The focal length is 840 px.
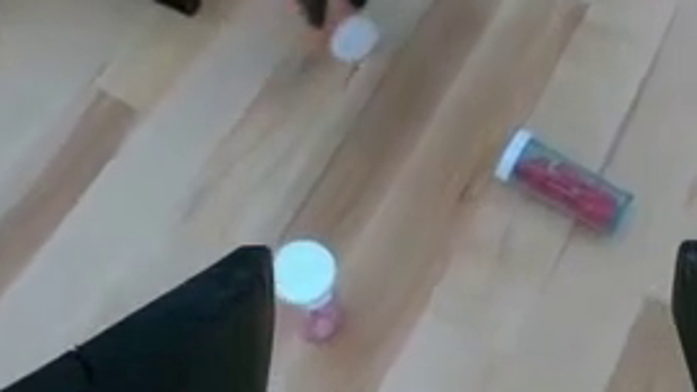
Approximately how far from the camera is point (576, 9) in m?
0.455

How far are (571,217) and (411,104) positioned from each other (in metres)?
0.101

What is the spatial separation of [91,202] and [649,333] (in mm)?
274

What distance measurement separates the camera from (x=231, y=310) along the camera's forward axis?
3.45 inches

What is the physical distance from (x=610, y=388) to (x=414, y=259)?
4.13 inches

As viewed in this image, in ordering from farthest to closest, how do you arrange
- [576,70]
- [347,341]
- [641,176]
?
[576,70], [641,176], [347,341]

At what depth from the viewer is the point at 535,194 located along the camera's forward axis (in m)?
0.408

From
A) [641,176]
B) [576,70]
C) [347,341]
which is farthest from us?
[576,70]

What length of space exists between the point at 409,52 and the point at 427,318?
14.8 cm

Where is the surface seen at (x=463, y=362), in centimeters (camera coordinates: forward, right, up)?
(37.6, 5.2, -7.4)

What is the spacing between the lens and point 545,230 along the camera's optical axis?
1.312ft

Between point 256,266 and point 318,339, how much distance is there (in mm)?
292

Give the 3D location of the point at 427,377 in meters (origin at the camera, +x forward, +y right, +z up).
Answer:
(0.374, 0.035, -0.080)

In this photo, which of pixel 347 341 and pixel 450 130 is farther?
pixel 450 130

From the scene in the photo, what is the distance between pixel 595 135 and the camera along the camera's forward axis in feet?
1.380

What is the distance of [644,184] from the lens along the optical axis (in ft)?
1.337

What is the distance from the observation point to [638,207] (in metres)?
0.402

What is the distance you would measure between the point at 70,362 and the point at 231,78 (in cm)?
38.3

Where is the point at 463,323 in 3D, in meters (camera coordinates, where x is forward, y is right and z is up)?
(0.384, 0.053, -0.058)

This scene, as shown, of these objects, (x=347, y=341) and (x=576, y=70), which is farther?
(x=576, y=70)

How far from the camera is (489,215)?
40.6 cm

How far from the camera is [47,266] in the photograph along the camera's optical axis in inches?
16.09

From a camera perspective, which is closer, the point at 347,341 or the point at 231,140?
the point at 347,341
